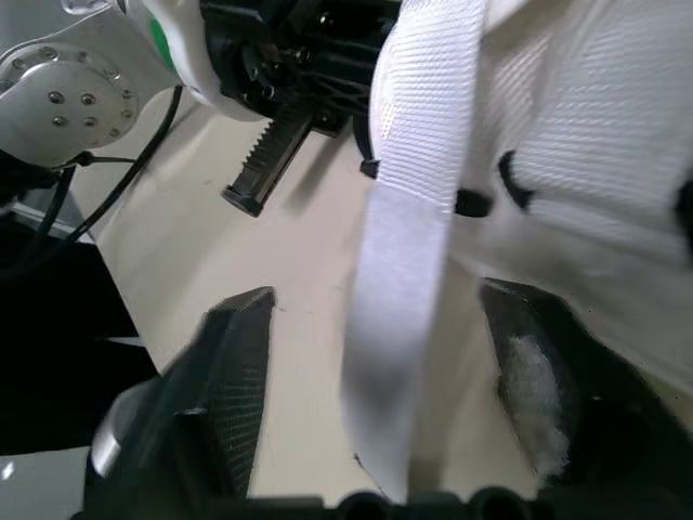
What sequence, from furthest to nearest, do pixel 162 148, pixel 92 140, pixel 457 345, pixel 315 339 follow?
pixel 162 148 → pixel 92 140 → pixel 315 339 → pixel 457 345

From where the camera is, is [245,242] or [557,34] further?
[245,242]

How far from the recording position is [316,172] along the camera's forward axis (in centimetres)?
18.1

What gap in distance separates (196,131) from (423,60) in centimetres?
19.9

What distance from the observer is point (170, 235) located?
0.23m

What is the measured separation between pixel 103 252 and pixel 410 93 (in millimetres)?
240

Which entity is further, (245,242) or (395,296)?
(245,242)

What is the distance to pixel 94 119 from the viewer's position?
0.18 m

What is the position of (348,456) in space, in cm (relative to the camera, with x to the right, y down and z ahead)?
(0.0, 5.8, 12.6)

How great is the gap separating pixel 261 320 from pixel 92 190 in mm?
259

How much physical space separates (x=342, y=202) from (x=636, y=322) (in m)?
0.11

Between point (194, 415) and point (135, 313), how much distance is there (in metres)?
0.18

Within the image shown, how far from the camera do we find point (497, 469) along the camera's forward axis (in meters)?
0.10

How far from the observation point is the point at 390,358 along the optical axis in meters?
0.10

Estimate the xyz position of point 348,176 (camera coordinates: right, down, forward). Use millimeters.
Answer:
(-1, -34, 170)

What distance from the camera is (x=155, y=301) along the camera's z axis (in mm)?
213

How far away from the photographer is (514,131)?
0.258 feet

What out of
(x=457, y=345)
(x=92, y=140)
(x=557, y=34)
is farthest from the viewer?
(x=92, y=140)

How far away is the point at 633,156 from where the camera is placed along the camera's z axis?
0.206 ft

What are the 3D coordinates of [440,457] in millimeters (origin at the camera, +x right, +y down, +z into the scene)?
(24, 53, 113)

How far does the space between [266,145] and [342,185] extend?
33 millimetres

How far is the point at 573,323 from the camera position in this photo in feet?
0.24

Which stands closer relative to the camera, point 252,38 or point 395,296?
point 395,296
